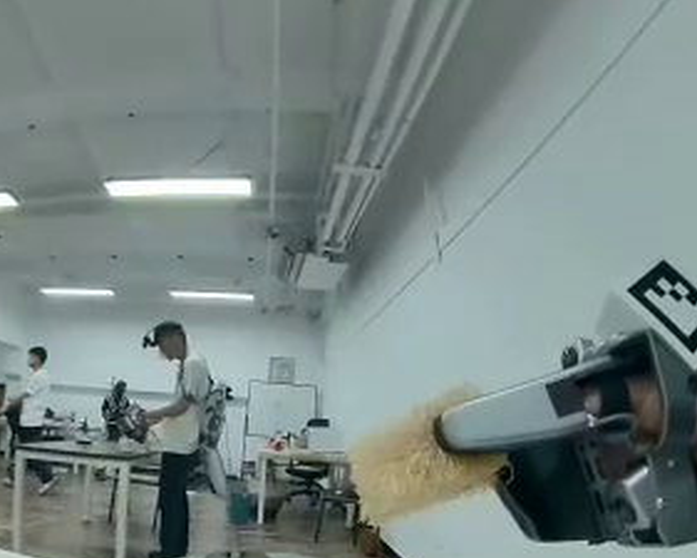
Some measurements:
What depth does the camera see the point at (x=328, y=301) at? It's 602.7 centimetres away.
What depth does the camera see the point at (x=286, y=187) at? It's 420.3 centimetres away.
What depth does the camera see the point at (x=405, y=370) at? It's 304.0 centimetres away.
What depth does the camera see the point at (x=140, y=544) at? It's 203.1 centimetres away.
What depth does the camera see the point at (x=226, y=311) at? It's 567.2 centimetres away.
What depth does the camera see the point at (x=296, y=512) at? It's 380.6 centimetres away.
